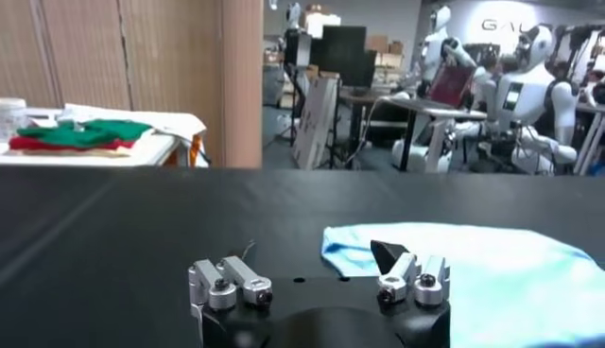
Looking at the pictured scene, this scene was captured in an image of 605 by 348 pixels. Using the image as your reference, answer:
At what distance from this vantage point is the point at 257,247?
0.429 metres

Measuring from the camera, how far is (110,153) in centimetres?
70.5

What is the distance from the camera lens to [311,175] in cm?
67.2

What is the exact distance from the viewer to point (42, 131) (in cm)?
71.7

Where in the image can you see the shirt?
(501, 275)

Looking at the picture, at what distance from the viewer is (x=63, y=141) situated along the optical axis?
2.269 feet

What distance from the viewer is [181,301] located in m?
0.332
